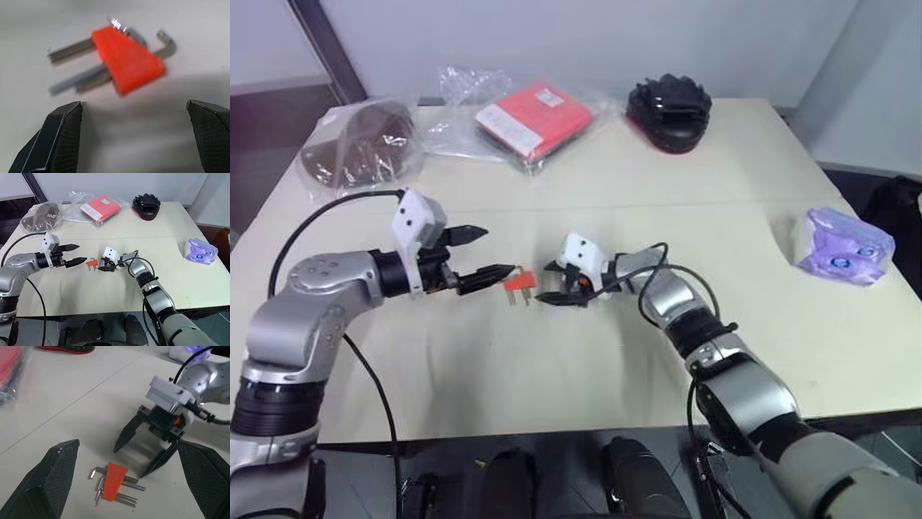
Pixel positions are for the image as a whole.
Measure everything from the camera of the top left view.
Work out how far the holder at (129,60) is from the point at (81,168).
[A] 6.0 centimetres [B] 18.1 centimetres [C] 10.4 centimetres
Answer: A
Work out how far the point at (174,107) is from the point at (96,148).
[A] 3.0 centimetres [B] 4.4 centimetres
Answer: B
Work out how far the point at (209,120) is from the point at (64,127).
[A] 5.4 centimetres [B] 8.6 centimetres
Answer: A
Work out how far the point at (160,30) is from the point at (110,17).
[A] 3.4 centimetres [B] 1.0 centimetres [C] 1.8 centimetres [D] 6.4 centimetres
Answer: A
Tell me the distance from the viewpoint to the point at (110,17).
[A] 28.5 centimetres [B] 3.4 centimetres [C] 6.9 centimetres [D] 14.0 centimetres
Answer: D
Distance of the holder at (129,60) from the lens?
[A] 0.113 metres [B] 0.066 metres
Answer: A
